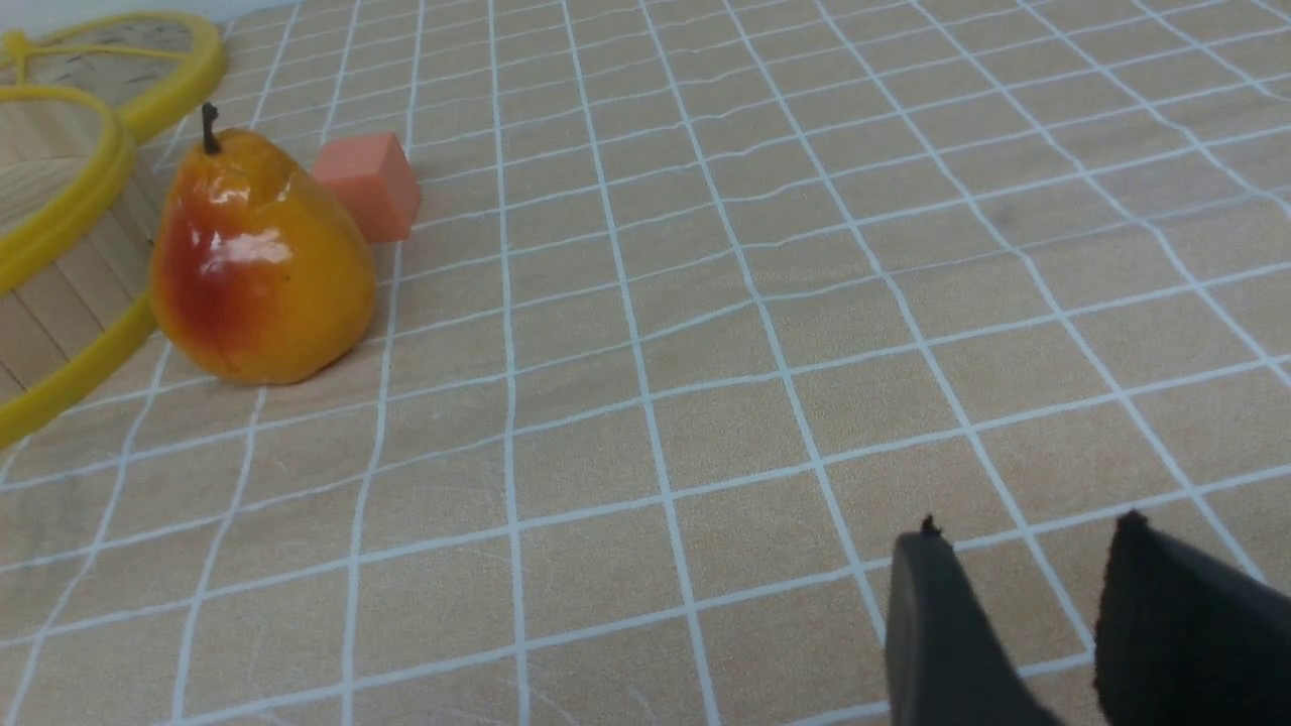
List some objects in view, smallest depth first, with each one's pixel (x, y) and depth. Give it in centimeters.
- yellow rimmed basket: [79, 220]; 35.7 cm
- pink block: [371, 175]; 38.9 cm
- yellow rimmed basket: [153, 69]; 55.2 cm

